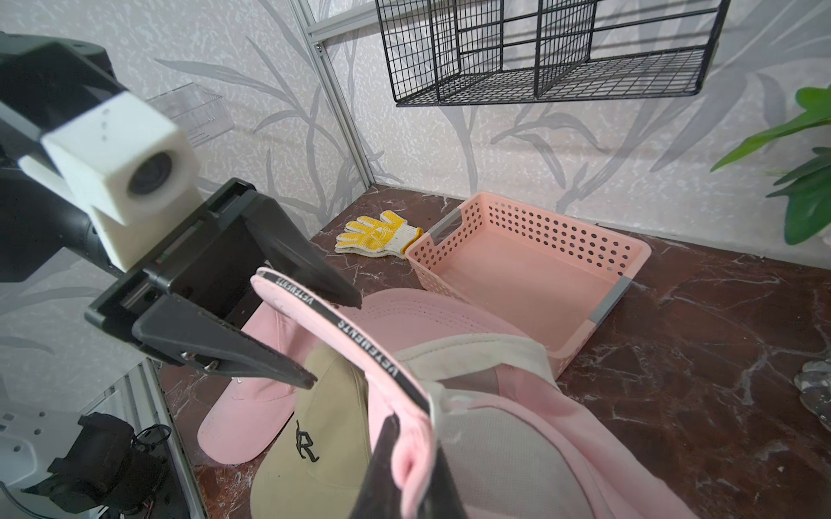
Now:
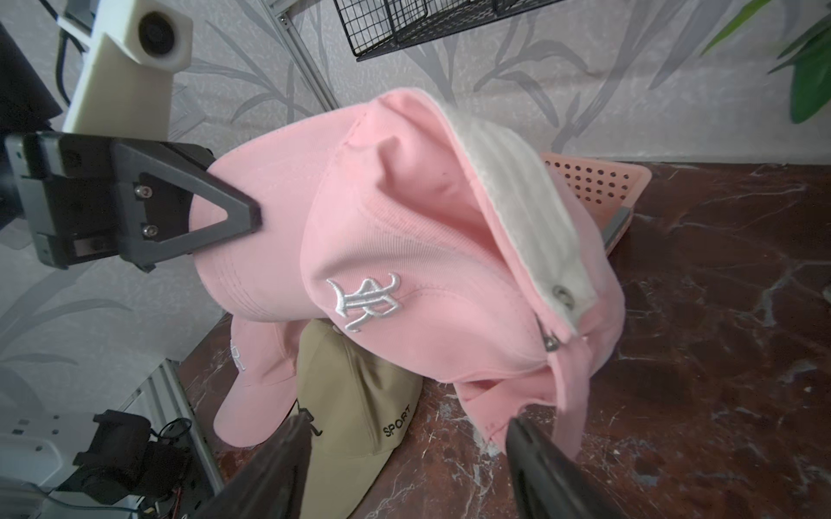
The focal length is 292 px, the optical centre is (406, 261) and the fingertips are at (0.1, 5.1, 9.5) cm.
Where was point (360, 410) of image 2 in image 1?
[361, 441]
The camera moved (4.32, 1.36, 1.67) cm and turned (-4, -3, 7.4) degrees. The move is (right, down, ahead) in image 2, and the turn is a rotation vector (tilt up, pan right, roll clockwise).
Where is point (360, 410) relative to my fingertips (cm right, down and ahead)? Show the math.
Match in image 1: (361, 441)
Lens distortion: small
Corrected for the turn = (361, 441) rotated by (4, 3, -7.4) degrees = (399, 416)
Parallax in x = 399 - 360 = 39 px
Pixels from centre = 399 - 406 = -7 px
Depth = (focal length · move right - pixels from centre · move ahead) / parallax = (292 · 4.32 - (-7) · 1.67) / 39 = (1261.44 - (-11.69)) / 39 = 1273.13 / 39 = 32.6 cm
Right of the camera ≈ -5.1 cm
Down from the camera ≈ 15.5 cm
From the fingertips = (right, down, depth) - fingertips = (-5.1, 15.5, 32.6) - (0.1, 5.1, 9.5) = (-5.2, 10.4, 23.1) cm
Between the fingers? no
